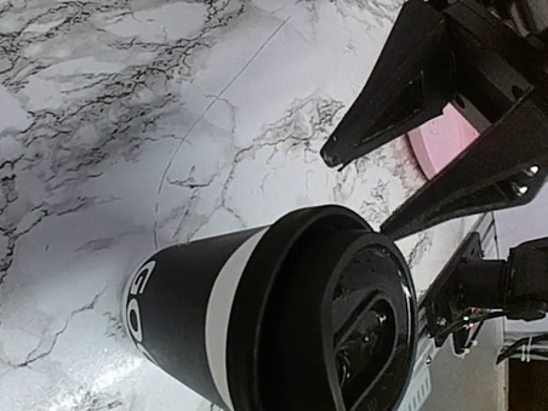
Measured from the camera, is the point at (479,370) farther than the point at (256,209)? Return a boolean.

True

Would you say the point at (418,280) or the point at (449,198) is farther from the camera?

The point at (418,280)

Which of the point at (204,334) and the point at (369,209) is at the front, depth-wise?

The point at (204,334)

Please report the distance between the lens and the point at (398,132). Use inches.

Around 7.3 in

